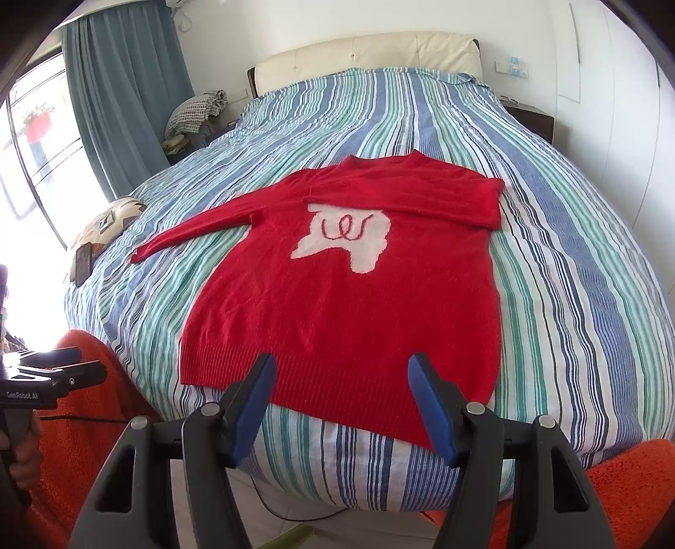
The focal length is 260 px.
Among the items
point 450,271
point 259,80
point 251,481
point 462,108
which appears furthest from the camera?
point 259,80

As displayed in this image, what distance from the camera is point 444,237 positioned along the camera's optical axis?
284mm

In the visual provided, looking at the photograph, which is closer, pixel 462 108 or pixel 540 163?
pixel 540 163

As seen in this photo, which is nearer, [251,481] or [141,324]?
[141,324]

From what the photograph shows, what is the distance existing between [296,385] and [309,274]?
12.3 cm

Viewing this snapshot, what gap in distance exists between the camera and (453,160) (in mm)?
430

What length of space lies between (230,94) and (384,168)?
7.287 feet

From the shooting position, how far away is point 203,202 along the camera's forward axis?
53.7 cm

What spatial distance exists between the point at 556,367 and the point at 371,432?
169mm

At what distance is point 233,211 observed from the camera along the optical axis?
44.4 centimetres

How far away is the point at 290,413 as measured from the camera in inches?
8.00

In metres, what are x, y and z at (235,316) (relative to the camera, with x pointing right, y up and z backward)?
(-0.113, -0.027, -0.263)

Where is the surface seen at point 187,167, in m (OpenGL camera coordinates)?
(-0.700, 0.570, -0.945)

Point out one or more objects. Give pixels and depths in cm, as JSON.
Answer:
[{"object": "small red sweater", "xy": [338, 295], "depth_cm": 25.5}]

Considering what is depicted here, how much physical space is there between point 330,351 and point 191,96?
2.80 meters

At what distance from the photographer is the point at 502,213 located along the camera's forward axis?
0.30m

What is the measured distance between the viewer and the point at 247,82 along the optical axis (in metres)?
1.55

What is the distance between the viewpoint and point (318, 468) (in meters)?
0.20
